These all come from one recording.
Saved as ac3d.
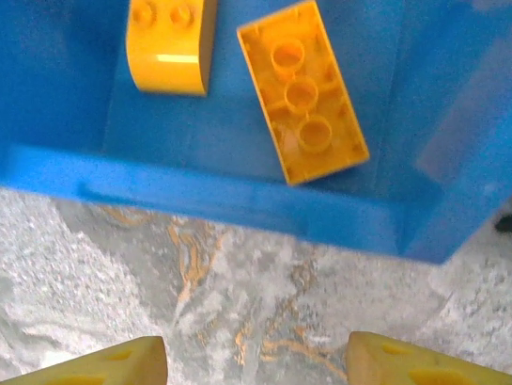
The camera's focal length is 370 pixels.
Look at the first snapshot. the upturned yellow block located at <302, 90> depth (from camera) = 6 inches
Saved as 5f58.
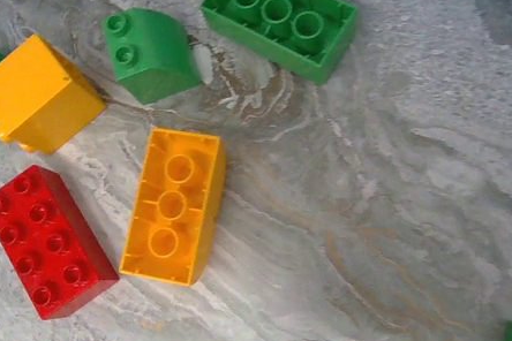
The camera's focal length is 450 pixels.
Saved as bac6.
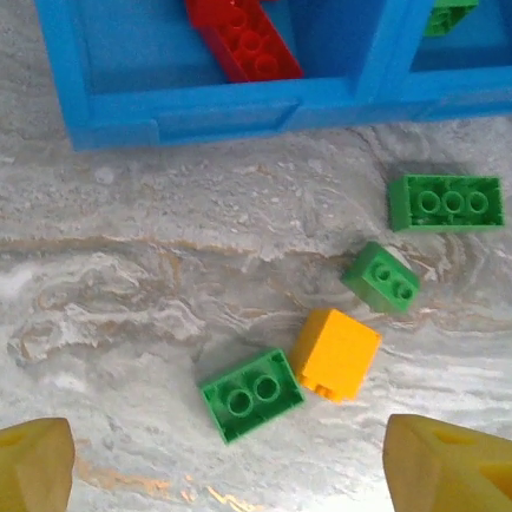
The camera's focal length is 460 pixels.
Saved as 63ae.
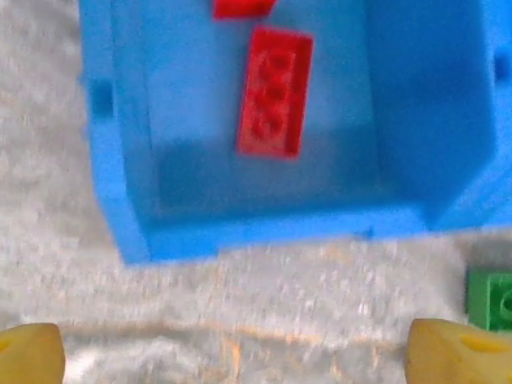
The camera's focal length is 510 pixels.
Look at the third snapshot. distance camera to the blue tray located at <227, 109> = 9 inches
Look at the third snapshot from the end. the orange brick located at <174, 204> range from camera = 8 inches
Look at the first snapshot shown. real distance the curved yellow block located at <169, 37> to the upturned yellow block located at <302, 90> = 2 inches
